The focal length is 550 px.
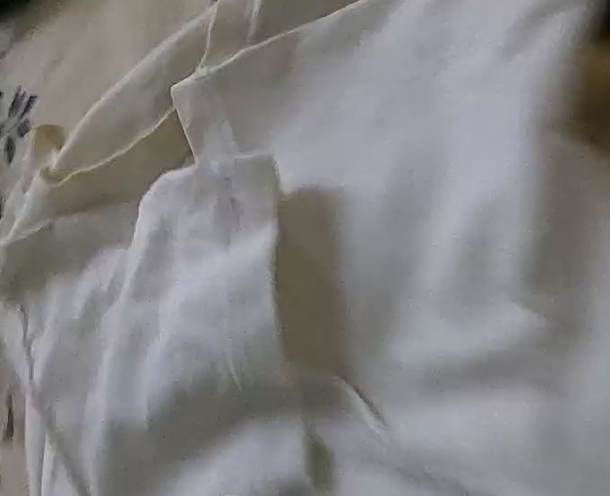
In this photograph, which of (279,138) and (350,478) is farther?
(279,138)

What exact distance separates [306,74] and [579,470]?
209 mm

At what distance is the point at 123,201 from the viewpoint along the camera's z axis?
0.31 metres

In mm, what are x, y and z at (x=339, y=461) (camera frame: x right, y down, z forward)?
(13, 89, 219)

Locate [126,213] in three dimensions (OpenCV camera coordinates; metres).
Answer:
(-0.103, -0.023, 0.309)

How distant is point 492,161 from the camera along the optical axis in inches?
7.84

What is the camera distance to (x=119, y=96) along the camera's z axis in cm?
33.3

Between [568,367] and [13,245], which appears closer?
[568,367]

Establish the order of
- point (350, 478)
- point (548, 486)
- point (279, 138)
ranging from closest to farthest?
point (548, 486)
point (350, 478)
point (279, 138)

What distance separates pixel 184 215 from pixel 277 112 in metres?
0.07

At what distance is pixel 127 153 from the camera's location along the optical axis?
12.52 inches

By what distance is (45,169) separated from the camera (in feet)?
1.18

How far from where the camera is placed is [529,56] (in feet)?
0.65

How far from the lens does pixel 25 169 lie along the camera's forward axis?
379 mm

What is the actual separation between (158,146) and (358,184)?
13.2cm

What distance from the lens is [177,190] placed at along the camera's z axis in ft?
0.90

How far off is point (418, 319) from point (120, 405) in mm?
177

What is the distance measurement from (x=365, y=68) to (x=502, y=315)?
0.12 metres

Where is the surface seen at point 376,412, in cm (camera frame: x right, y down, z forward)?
(2.9, 6.6, 21.5)

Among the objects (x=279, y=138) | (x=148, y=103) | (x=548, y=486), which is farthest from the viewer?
(x=148, y=103)

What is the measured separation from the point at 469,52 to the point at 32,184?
0.30m

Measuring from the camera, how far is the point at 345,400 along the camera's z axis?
0.22m
